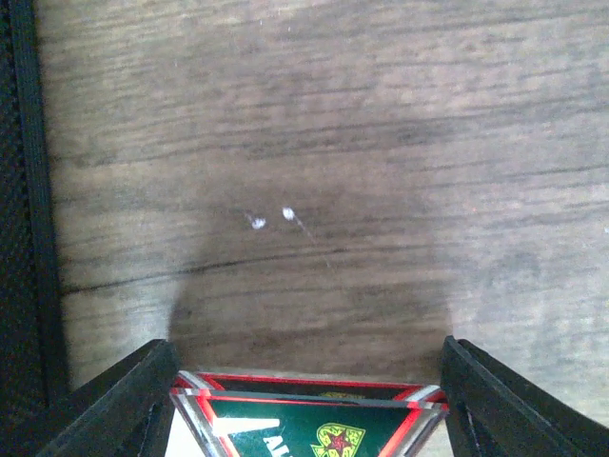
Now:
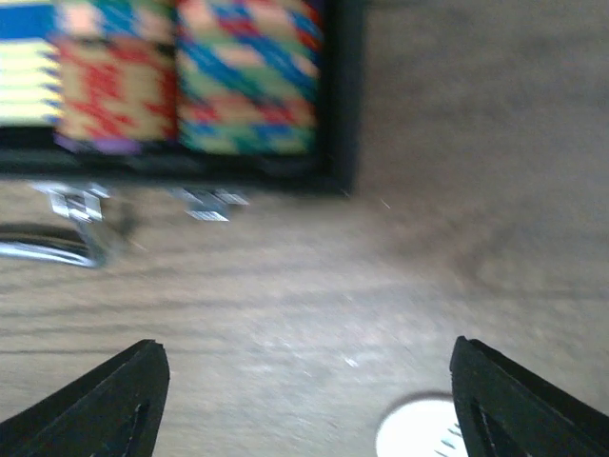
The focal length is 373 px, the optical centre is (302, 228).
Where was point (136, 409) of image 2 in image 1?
on the gripper
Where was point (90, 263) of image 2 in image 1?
out of view
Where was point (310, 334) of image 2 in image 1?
out of view
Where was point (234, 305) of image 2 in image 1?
out of view
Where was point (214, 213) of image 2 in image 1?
out of view
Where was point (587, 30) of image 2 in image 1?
[313, 326]
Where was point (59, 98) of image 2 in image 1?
out of view
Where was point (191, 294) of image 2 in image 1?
out of view
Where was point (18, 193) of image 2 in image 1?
out of view
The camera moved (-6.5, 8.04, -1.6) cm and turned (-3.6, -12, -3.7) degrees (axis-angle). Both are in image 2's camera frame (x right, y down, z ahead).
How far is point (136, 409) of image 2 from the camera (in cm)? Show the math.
Same point in image 1: it moves with the camera, so can't triangulate
Depth by eye ≈ 8.0 cm
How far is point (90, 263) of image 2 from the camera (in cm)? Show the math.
Same point in image 1: out of view, so can't triangulate
Depth by eye ≈ 16.0 cm
